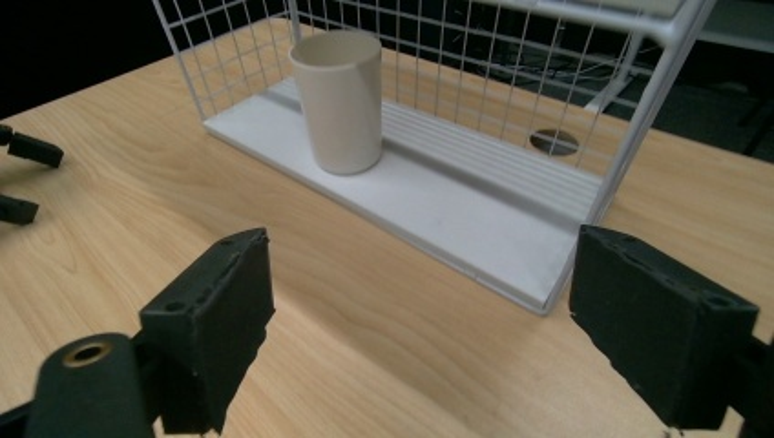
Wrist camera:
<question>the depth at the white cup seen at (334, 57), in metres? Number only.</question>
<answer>0.340</answer>
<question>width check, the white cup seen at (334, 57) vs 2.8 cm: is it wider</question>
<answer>yes</answer>
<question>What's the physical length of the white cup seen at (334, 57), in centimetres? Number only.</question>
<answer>11.8</answer>
